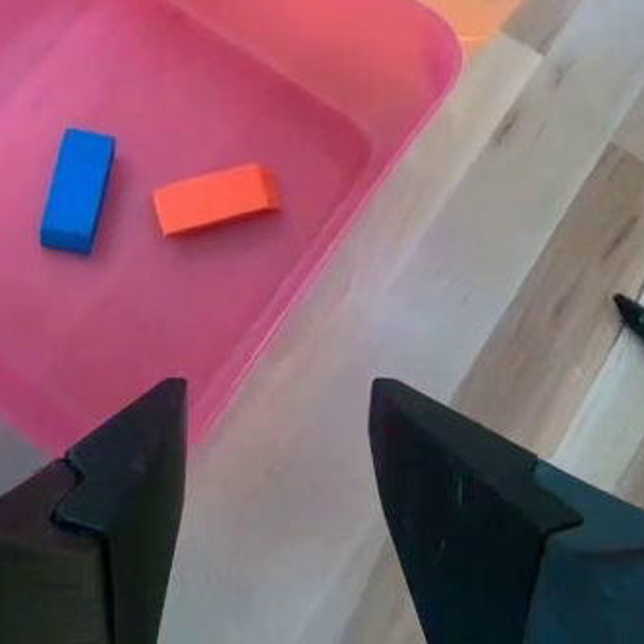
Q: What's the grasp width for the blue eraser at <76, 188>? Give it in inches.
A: 0.9
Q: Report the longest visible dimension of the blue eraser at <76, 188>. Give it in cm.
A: 4.9
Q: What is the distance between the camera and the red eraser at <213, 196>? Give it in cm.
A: 25.0
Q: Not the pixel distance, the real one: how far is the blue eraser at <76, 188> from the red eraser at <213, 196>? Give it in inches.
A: 2.2
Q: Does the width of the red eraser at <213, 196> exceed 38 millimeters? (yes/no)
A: No
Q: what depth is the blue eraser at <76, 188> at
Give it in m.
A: 0.249
